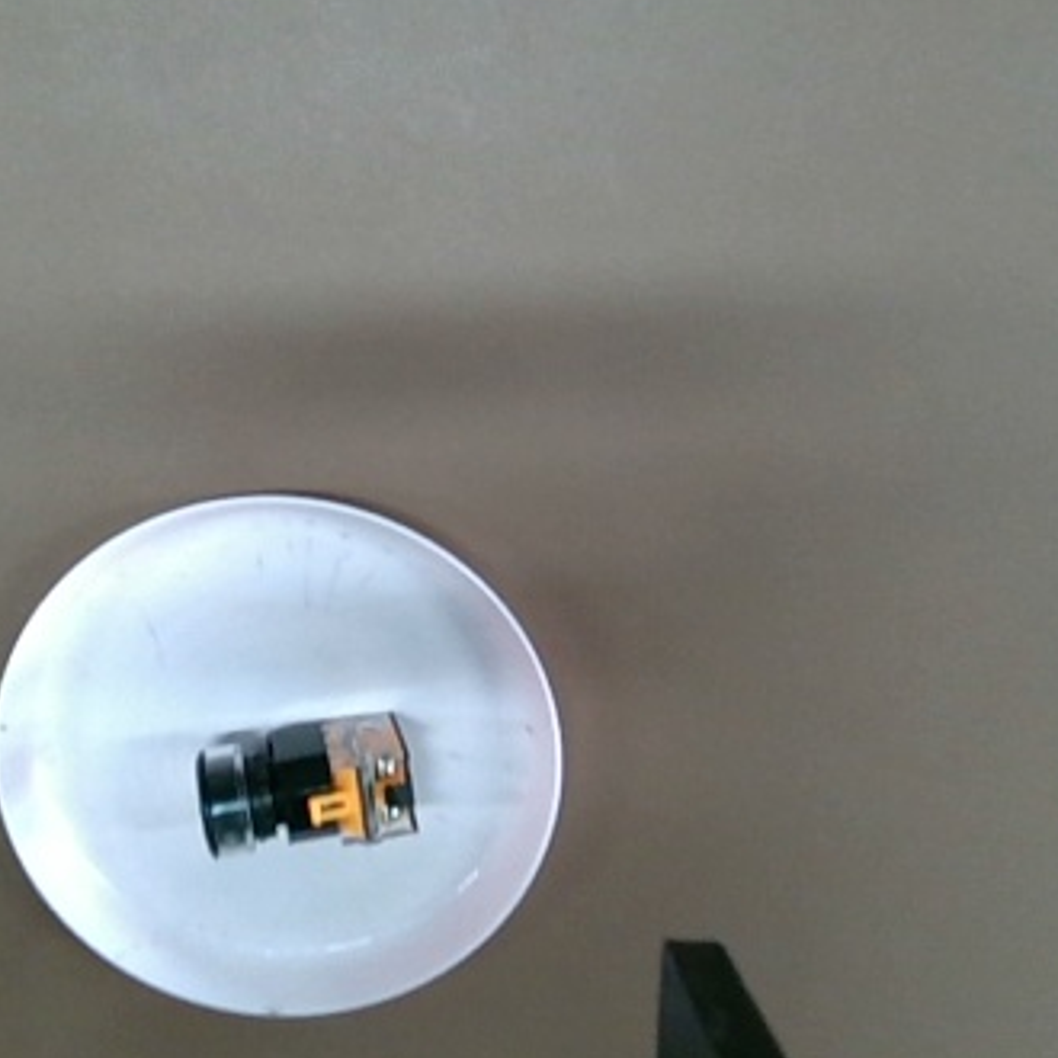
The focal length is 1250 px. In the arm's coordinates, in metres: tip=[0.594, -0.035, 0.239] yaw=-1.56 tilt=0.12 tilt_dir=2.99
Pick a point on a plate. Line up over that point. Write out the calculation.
Plate: pixel (235, 610)
Spot straight below the gripper: (362, 534)
Gap right in the picture ≈ -0.041 m
Gap up in the picture ≈ -0.027 m
Picture right, in the arm's axes = (cos(yaw), sin(yaw)) = (cos(-1.56), sin(-1.56)) = (0.011, -1.000)
Picture up, in the arm's axes = (-sin(yaw), cos(yaw)) = (1.000, 0.011)
Move = gap right × picture right + gap up × picture up = -0.041 × (0.011, -1.000) + (-0.027) × (1.000, 0.011) = (-0.027, 0.041) m
Target = tip + move = (0.594, -0.035) + (-0.027, 0.041) = (0.567, 0.006) m
Distance to move = √((-0.027)² + 0.041²) = 0.049 m
Lined up before moving (within 0.02 m)? 0.049 ≥ 0.02, so no
